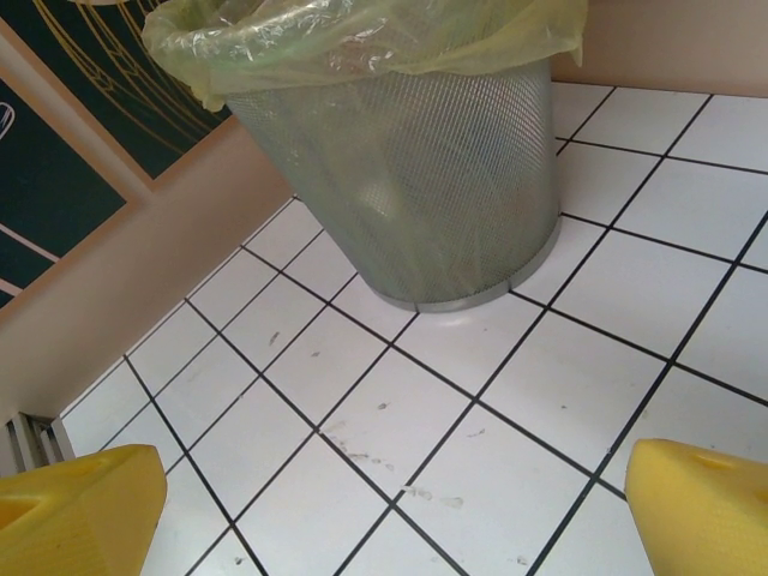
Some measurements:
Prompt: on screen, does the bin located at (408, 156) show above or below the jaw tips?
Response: above

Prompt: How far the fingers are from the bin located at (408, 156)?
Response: 24.2cm

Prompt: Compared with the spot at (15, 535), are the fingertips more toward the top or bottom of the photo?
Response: top

